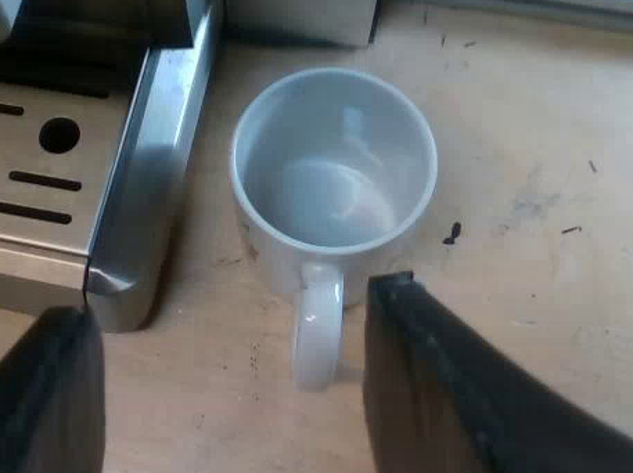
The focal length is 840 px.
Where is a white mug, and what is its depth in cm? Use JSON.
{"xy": [334, 152], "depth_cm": 41.4}
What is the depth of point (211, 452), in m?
0.386
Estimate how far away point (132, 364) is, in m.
0.403
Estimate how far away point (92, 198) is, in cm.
37.5
